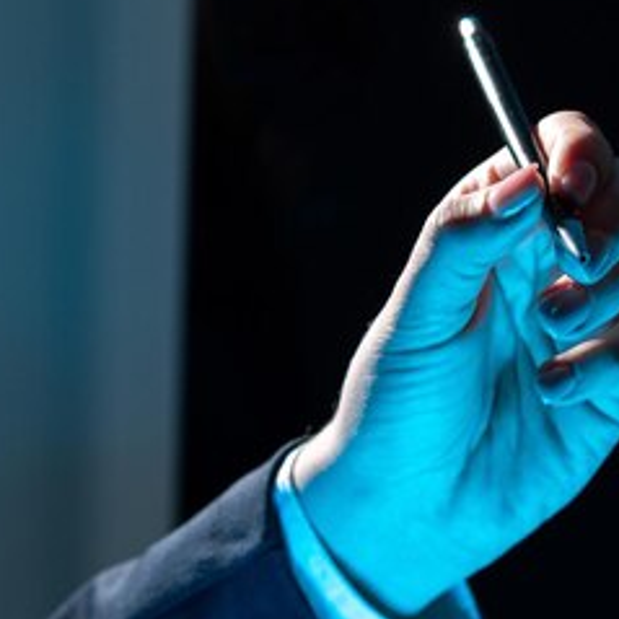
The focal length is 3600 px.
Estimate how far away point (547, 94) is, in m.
1.860
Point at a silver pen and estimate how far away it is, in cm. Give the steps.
Pixel: (519, 130)
Edge pixels: (464, 16), (586, 265)
Size in pixels = sqrt((586 - 464)**2 + (265 - 16)**2) = 277 px
Physical size ~ 8.4 cm
Distance from the camera = focal length * physical size / size in pixels = 3600 * 8.4 / 277 = 109.2 cm
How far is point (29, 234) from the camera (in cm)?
218.2
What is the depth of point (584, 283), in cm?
108.0
